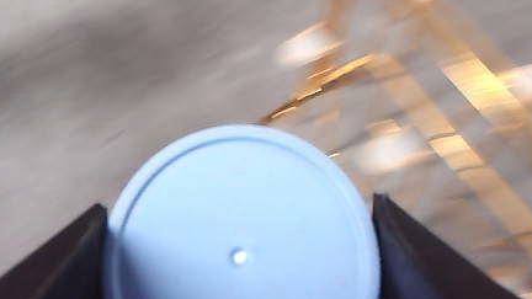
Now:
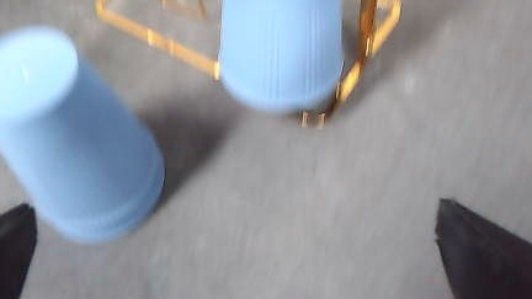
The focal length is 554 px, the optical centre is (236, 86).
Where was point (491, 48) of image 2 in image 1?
out of view
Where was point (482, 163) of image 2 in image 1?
out of view
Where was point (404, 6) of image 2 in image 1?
out of view
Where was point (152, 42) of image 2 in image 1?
hidden
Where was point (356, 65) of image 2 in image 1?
out of view
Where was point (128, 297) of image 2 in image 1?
out of view
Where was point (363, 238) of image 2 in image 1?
out of view
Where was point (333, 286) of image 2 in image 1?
out of view
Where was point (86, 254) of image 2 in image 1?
out of view
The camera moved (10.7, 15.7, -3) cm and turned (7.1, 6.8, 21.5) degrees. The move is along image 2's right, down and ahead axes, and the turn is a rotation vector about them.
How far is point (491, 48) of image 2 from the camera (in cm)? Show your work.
Same point in image 1: out of view, so can't triangulate
Estimated depth ≈ 39.4 cm
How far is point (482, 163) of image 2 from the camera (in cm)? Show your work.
Same point in image 1: out of view, so can't triangulate
Estimated depth ≈ 34.8 cm
